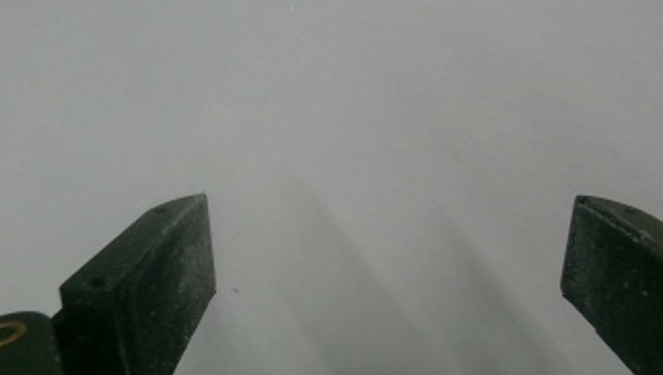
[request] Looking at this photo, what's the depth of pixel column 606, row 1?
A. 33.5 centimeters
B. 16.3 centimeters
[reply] B
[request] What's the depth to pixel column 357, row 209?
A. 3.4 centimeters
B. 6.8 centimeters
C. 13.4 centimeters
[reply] C
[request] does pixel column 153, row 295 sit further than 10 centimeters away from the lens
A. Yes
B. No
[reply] B
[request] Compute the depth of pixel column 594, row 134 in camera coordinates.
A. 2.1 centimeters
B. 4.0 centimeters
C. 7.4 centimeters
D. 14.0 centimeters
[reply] D
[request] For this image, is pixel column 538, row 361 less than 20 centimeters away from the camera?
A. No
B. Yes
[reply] B
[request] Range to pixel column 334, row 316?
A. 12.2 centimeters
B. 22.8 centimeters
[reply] A
